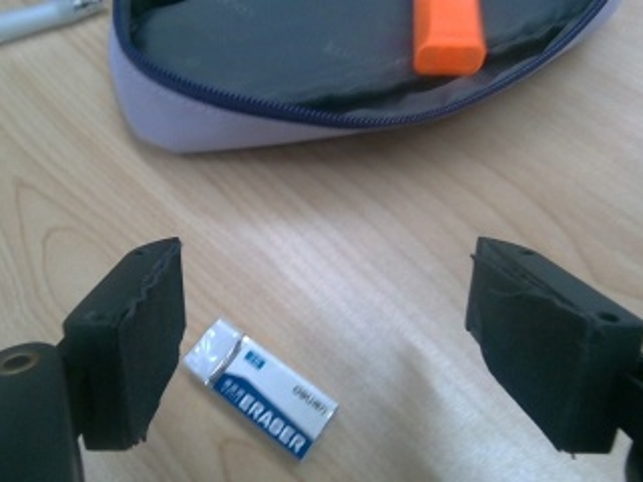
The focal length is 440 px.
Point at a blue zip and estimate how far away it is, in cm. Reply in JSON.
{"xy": [252, 105], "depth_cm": 13.7}
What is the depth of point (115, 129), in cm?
18.1
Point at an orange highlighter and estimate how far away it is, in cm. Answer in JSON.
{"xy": [451, 51], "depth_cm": 15.4}
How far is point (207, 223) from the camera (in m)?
0.157
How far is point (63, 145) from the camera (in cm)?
17.9
